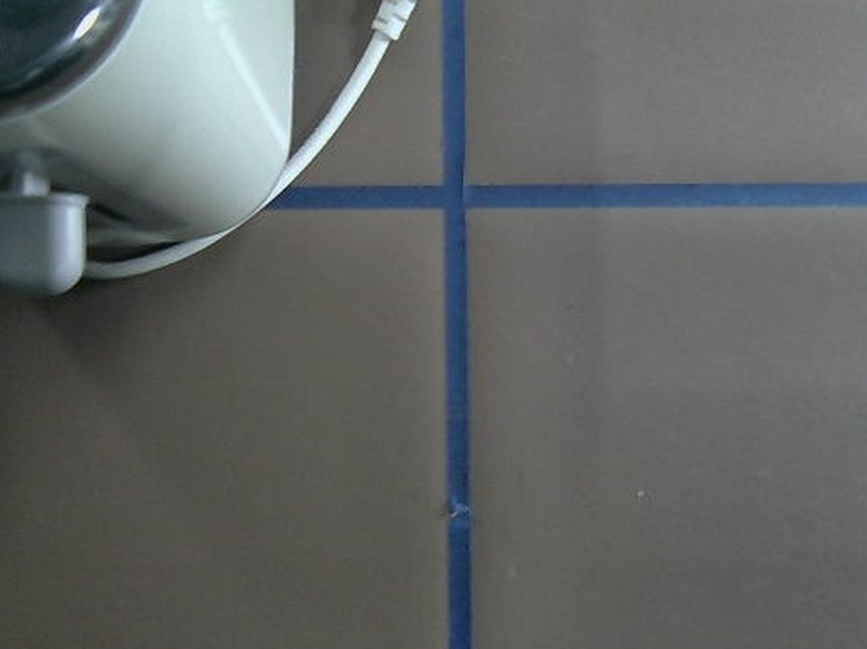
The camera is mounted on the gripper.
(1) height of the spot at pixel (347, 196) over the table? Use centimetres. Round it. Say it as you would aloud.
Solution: zero centimetres
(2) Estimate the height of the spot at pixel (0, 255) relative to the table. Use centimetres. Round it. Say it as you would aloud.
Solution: fourteen centimetres
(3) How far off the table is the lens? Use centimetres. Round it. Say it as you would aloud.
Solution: thirty-five centimetres
